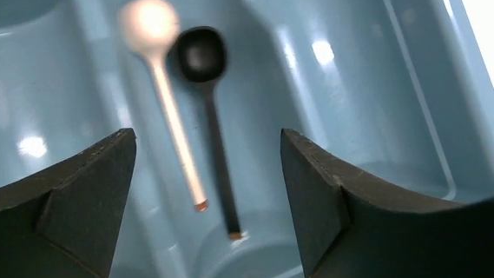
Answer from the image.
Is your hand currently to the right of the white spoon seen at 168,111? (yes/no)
yes
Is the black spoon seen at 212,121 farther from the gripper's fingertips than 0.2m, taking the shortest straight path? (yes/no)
no
